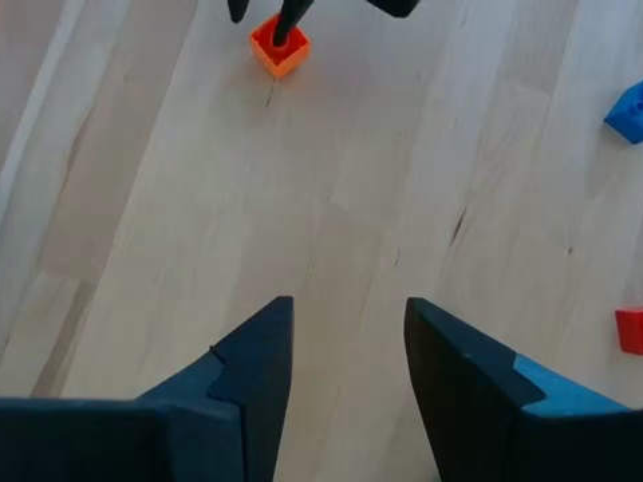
Depth to the point at (634, 252), please. (in centimetres) Roughly is fine.
Looks like 34cm.
Which is nearest the camera out of the point at (276, 366) and the point at (3, 277)?
It's the point at (276, 366).
Estimate the distance between the camera and the point at (426, 149). (in centimetres) Roughly is fine.
It's roughly 34cm from the lens.
i need the depth for the point at (434, 168)
(in centimetres) Roughly is fine.
Looks like 33cm.
Estimate how far from the lens the point at (555, 332) is. (in centimetres) Roughly is fine.
The point at (555, 332) sits about 33cm away.
Could you estimate how far the point at (363, 135) is from the camera in centimetres? Roughly is fine.
I'd say 33cm.
Taking depth into account, what's the distance between the point at (426, 149) and the point at (555, 332) in centimetres? Roughly is fine.
Around 17cm, point to point.
